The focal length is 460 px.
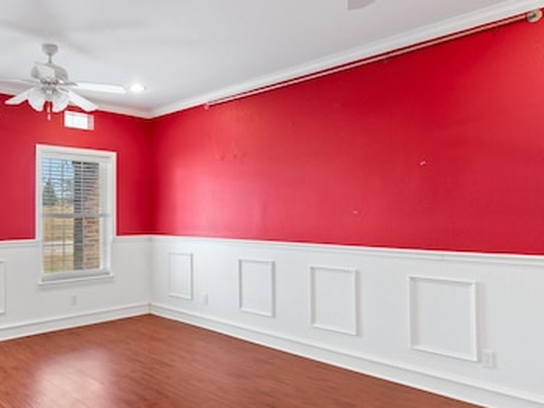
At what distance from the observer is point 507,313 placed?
11.6 feet

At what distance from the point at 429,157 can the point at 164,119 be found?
344cm

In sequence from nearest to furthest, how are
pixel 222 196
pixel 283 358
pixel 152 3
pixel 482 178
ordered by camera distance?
pixel 152 3
pixel 482 178
pixel 283 358
pixel 222 196

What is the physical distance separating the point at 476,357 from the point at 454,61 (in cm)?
216

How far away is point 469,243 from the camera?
372cm

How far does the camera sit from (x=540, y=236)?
3.46 meters

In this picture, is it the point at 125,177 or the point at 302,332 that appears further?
the point at 125,177

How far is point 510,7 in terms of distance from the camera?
3.59 metres

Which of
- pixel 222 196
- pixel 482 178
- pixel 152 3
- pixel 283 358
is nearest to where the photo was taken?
pixel 152 3

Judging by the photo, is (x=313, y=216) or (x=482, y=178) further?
(x=313, y=216)

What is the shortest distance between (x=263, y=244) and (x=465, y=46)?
2.41 m

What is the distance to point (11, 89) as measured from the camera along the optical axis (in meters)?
4.57

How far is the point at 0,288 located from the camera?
448cm

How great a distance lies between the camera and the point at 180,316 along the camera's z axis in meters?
5.66

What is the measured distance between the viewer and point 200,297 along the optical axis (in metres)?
5.47

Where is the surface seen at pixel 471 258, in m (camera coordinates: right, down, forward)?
(1.39, 0.41, 3.67)

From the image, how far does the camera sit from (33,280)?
15.7 feet

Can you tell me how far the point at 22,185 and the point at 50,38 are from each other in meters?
1.97

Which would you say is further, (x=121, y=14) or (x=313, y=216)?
(x=313, y=216)

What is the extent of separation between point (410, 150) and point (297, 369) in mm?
2055

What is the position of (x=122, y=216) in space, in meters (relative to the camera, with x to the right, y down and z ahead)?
(-1.97, 0.16, 5.83)

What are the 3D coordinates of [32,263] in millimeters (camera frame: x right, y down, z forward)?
(-2712, 667, 4803)

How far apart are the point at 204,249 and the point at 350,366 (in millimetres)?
2180
